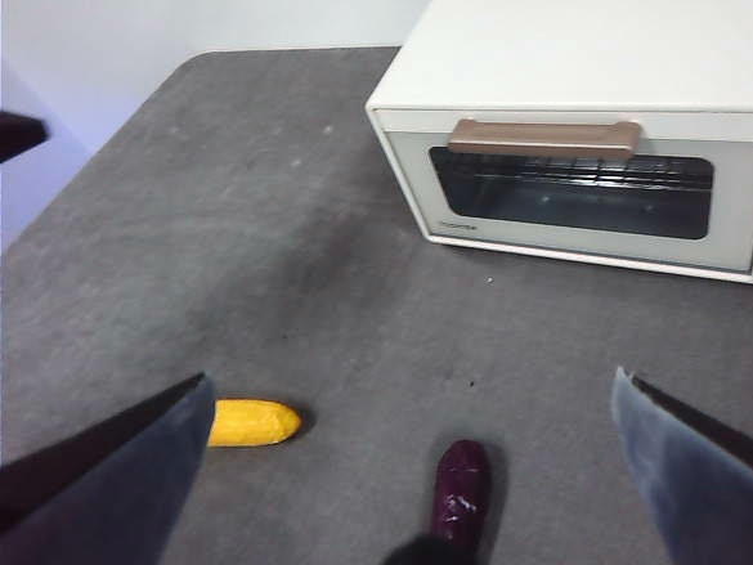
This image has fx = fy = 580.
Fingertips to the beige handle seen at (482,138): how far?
About 31.3 cm
